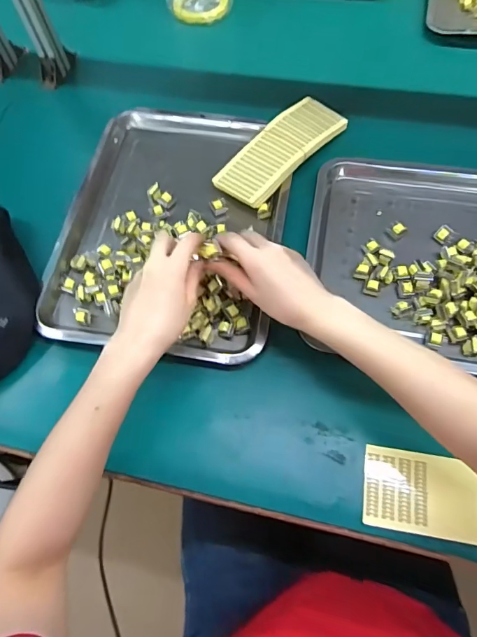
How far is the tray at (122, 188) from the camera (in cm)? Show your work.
Opposite edges: (204, 115), (168, 355)
True span ≈ 32.6 cm
Span in the image = √((204 - 168)² + (355 - 115)²) = 243 px
Focal length ≈ 420 px
Distance from the camera = focal length · true span / span in the image = 420 · 32.6 / 243 = 56.3 cm
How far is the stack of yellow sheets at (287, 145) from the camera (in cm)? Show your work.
Opposite edges: (230, 196), (327, 107)
True span ≈ 18.7 cm
Span in the image = √((327 - 230)² + (196 - 107)²) = 132 px
Distance from the camera = focal length · true span / span in the image = 420 · 18.7 / 132 = 59.5 cm
